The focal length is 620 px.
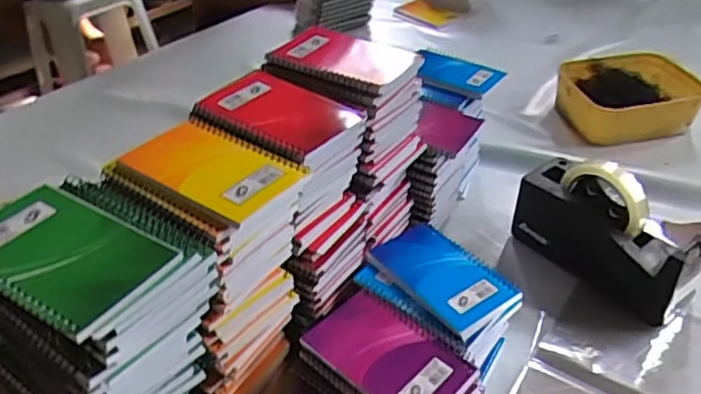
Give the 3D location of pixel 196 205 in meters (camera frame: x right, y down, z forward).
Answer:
(-0.109, 0.006, 0.437)

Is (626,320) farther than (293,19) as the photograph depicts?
No

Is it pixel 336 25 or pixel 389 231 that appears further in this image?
pixel 336 25

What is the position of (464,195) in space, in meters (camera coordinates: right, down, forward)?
(0.160, -0.003, 0.861)

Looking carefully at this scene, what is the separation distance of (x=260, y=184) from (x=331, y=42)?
0.832ft

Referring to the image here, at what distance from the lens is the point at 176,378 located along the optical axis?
0.440m

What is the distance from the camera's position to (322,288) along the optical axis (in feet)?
1.878

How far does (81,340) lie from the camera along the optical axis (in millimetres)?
334

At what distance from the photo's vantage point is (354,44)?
66.0cm

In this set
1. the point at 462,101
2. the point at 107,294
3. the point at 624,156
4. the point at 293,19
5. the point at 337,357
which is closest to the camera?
the point at 107,294

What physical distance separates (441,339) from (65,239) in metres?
0.320

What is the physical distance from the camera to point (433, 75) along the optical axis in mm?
828

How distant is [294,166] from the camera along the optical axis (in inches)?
18.83

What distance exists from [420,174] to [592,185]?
0.656 feet

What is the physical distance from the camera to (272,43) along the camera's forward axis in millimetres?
1434

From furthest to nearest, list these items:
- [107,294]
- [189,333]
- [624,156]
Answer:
[624,156] > [189,333] > [107,294]

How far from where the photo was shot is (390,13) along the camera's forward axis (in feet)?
4.692

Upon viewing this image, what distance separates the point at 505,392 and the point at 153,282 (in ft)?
1.278

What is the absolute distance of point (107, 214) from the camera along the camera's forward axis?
41.5cm

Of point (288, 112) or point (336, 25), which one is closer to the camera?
point (288, 112)

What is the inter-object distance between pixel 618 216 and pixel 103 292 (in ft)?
1.850

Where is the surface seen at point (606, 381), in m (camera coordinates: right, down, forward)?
(0.255, 0.185, 0.616)

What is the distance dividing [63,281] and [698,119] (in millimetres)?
1008
